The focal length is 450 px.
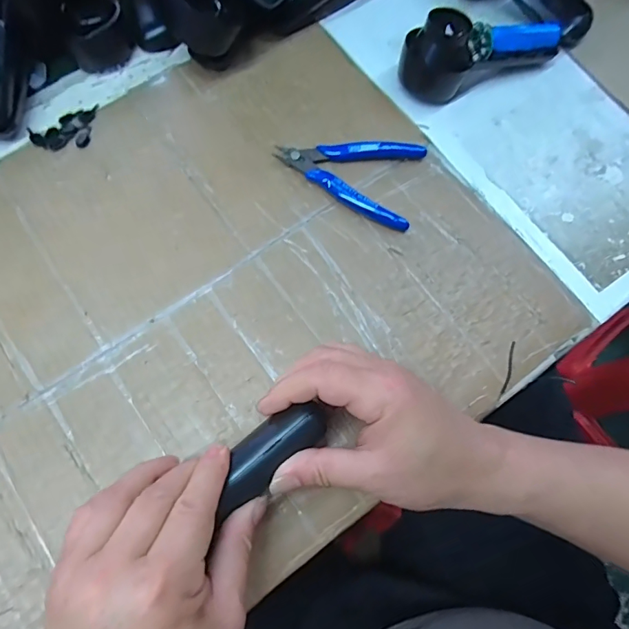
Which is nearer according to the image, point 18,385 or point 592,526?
point 592,526

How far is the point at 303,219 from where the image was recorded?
0.36m

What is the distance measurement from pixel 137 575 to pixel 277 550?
0.397 feet

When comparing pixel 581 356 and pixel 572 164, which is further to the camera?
pixel 581 356

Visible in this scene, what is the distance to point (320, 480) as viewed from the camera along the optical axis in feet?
0.82

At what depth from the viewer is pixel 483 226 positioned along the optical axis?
0.37 metres

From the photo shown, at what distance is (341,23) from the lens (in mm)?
430

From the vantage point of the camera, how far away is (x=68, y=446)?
0.998ft

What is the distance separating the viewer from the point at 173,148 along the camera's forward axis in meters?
0.38

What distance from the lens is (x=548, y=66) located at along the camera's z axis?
1.382ft

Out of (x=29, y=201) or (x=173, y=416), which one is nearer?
(x=173, y=416)

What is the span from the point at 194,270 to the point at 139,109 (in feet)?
0.53

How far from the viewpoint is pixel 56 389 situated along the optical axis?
0.32 meters

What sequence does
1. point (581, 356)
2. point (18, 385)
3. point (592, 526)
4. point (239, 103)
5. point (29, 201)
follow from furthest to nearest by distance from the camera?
point (581, 356)
point (239, 103)
point (29, 201)
point (18, 385)
point (592, 526)

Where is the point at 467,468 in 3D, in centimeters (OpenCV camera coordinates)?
(8.5, 8.6, 24.9)

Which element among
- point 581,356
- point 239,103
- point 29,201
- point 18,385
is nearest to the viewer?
point 18,385

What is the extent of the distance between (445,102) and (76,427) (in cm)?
40.0

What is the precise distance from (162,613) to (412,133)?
380 millimetres

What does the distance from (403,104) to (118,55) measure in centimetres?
26.4

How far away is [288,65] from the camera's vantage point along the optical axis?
41.0 centimetres

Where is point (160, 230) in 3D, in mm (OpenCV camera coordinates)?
(-122, -66, 354)

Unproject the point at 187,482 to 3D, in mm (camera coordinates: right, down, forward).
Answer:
(-67, 88, 235)

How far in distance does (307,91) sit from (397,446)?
320 millimetres
